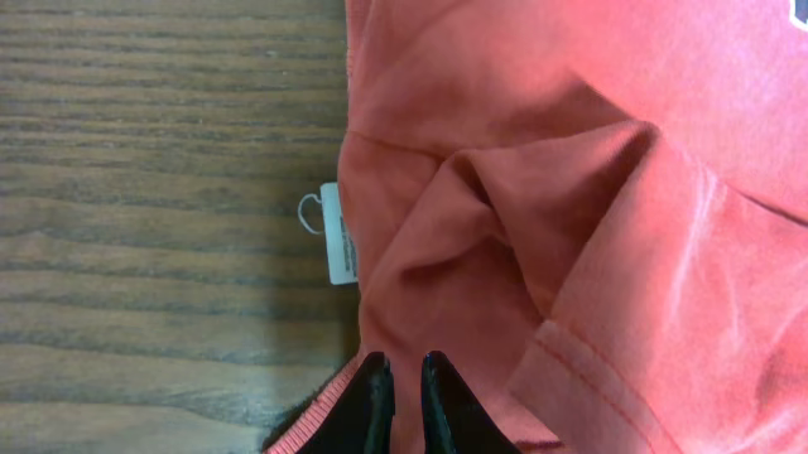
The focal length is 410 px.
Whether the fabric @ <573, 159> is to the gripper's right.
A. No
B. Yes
B
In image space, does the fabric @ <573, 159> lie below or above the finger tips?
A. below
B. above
B
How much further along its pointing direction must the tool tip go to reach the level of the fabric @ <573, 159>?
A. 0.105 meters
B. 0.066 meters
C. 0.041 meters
C
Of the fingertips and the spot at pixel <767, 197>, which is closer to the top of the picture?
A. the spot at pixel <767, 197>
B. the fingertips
A
